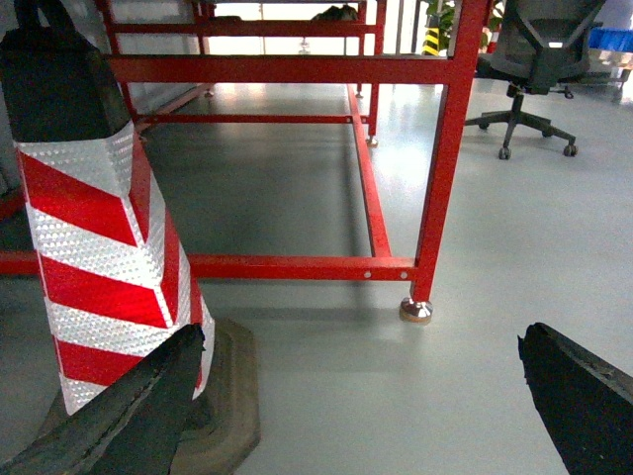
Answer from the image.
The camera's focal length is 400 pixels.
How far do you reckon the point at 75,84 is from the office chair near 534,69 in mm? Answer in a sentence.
distance from the point at 75,84 to the office chair near 534,69 is roughly 1976 millimeters
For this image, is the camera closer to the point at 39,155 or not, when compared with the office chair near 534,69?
Yes.
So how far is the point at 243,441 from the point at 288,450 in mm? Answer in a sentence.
The distance of the point at 243,441 from the point at 288,450 is about 76 millimeters.
